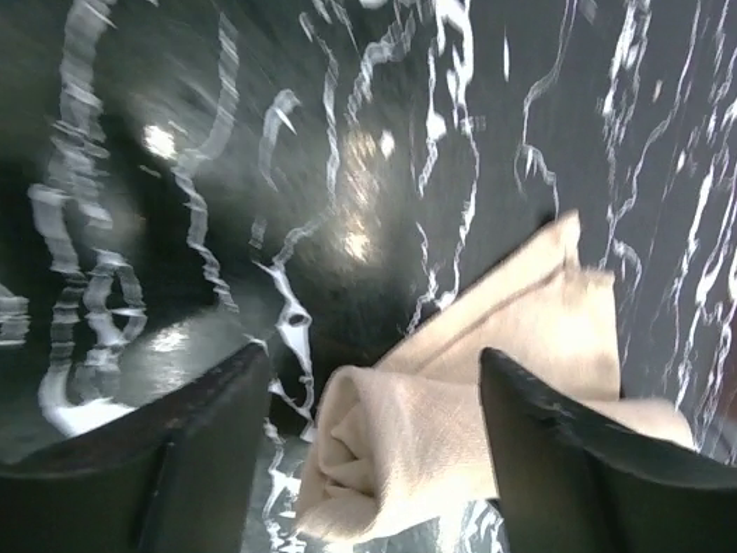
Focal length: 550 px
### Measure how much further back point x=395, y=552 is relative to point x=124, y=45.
11.4 cm.

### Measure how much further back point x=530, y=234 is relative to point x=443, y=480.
5.5 cm.

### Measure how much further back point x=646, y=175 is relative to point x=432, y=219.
6.7 cm.

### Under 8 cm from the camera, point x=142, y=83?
No.

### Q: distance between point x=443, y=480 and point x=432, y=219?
9.3 cm.

